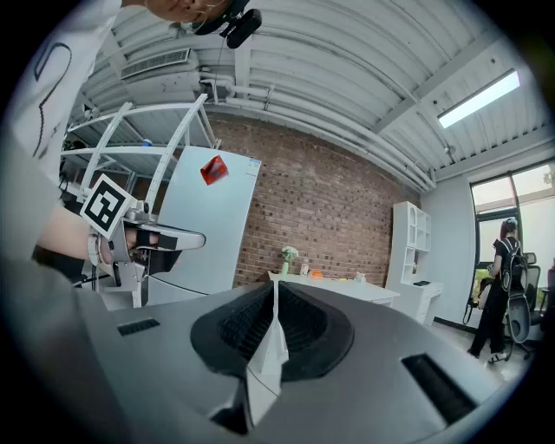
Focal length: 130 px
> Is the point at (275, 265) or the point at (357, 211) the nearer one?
point at (275, 265)
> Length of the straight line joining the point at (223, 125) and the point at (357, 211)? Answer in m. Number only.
2.09
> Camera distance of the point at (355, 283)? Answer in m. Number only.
1.27
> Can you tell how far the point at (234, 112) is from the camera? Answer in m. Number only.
1.43
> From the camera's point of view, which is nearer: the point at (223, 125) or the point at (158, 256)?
point at (158, 256)
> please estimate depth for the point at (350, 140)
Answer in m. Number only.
1.53
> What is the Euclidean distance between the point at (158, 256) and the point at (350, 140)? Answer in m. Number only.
2.16
